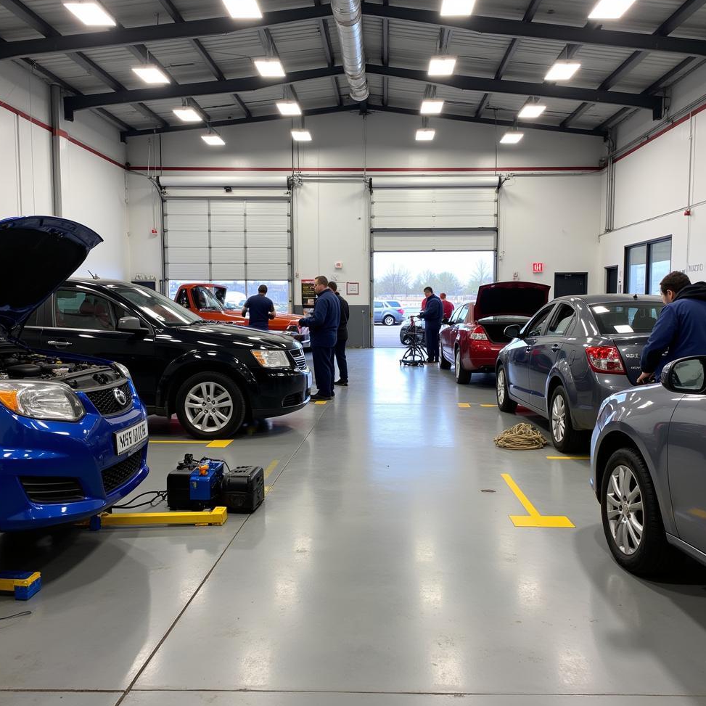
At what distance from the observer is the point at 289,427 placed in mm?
6834

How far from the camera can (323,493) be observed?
4397 mm

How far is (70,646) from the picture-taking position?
2369mm

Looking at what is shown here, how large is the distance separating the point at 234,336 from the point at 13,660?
400 cm

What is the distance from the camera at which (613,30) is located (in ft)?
37.1

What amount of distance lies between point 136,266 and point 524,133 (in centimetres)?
1307

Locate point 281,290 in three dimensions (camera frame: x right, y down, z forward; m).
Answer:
(-2.37, -2.06, 19.44)

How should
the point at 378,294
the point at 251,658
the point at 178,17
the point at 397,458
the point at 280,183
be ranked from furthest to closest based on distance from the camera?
the point at 378,294 > the point at 280,183 > the point at 178,17 > the point at 397,458 > the point at 251,658

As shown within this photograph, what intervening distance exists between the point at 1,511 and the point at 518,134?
54.7 ft

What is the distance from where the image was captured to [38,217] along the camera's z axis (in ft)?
11.6

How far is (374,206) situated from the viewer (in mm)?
18800

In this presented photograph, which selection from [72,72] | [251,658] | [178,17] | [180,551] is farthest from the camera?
[72,72]

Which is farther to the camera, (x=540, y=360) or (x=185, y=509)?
(x=540, y=360)

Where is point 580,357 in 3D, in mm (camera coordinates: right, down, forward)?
(1971, 37, 5121)

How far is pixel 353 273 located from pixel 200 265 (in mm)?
5012

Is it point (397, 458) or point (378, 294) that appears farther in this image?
point (378, 294)

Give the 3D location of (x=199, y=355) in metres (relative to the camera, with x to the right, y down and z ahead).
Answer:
(-1.53, 0.03, 5.88)

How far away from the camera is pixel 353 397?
911 cm

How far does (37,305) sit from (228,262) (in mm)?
15494

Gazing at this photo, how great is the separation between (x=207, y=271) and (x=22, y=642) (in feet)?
57.7

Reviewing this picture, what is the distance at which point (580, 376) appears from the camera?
5.11 m

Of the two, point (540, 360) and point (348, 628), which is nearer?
point (348, 628)

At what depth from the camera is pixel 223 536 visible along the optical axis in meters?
3.54
